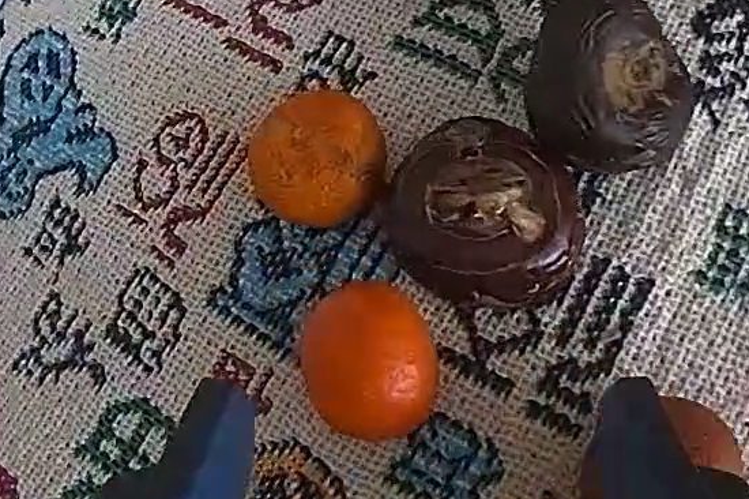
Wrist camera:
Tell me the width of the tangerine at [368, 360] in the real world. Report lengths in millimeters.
28
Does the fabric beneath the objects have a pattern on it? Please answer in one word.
Yes
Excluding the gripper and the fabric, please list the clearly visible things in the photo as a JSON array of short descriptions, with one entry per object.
["orange round fruit with a rough, blemished patch", "smooth, shiny orange round fruit", "dark brown rounded object with a tan patch near the centre", "dark brown rounded object with a tan patch near the top edge"]
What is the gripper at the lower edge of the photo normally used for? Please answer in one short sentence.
It is normally used for grasping and holding objects.
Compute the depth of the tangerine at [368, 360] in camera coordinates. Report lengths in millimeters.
162
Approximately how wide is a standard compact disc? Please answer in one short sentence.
A standard compact disc is about 12 centimetres in diameter.
